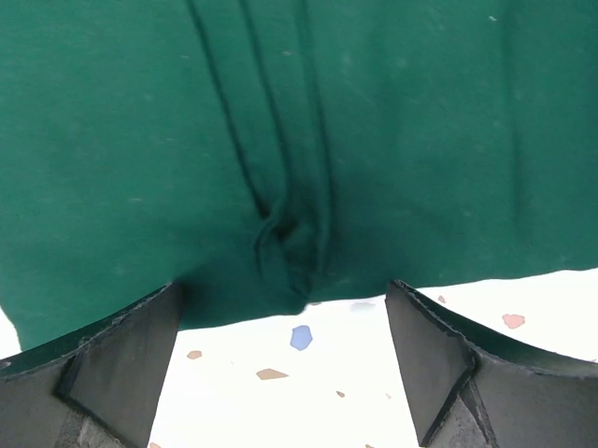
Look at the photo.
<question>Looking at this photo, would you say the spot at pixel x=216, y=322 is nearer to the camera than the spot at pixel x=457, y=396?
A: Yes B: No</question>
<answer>B</answer>
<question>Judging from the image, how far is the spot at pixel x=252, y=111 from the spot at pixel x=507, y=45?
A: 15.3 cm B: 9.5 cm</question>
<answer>B</answer>
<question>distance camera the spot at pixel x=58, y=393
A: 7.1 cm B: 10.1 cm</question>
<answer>A</answer>
